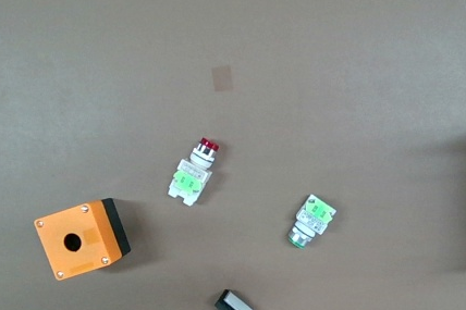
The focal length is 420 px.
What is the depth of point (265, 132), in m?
0.53
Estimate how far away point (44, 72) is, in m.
0.53
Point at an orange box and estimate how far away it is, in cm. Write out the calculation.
Position in the image: (83, 237)
Edge pixels: (73, 207), (93, 269)
Apparent span = √((93 - 73)² + (269 - 207)²) = 65 px
Physical span ≈ 7.6 cm
Distance from the camera = focal length × physical span / apparent span = 420 × 7.6 / 65 = 49.1 cm
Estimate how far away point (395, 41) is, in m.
0.51
